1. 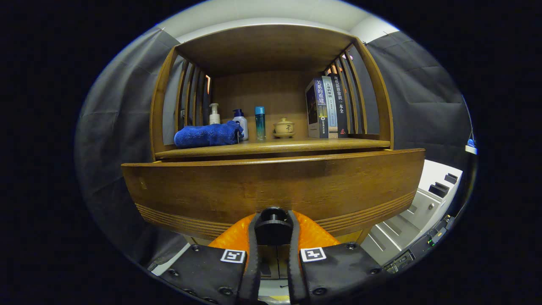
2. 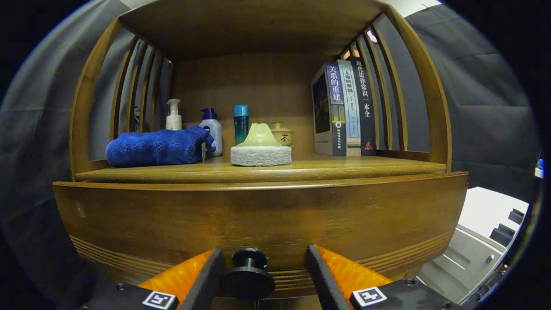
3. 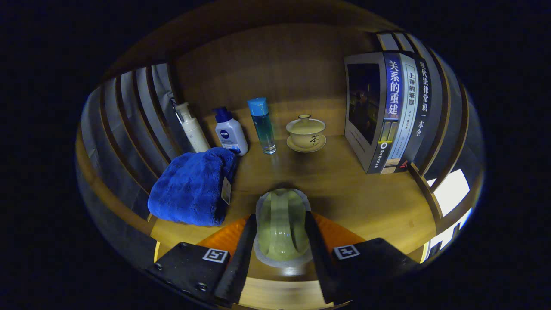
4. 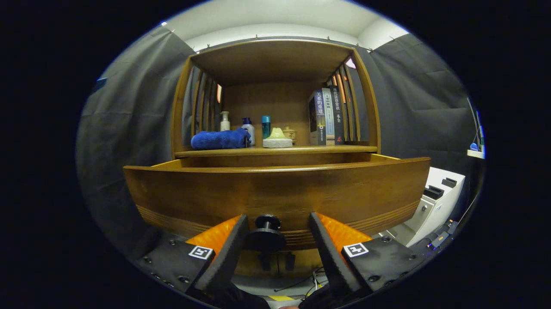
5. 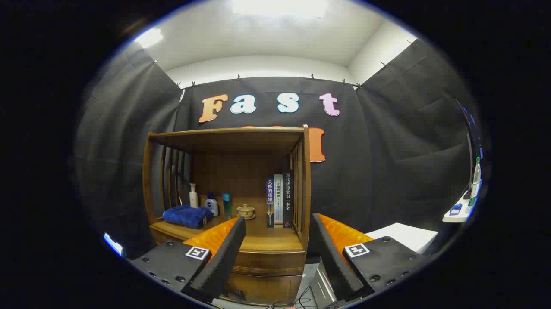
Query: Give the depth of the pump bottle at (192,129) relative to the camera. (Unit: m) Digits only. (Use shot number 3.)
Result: 0.319
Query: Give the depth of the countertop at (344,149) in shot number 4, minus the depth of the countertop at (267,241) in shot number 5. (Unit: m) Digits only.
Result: -0.078
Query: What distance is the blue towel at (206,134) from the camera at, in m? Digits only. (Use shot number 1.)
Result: 0.318
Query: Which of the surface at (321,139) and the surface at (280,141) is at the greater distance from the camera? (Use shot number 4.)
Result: surface at (321,139)
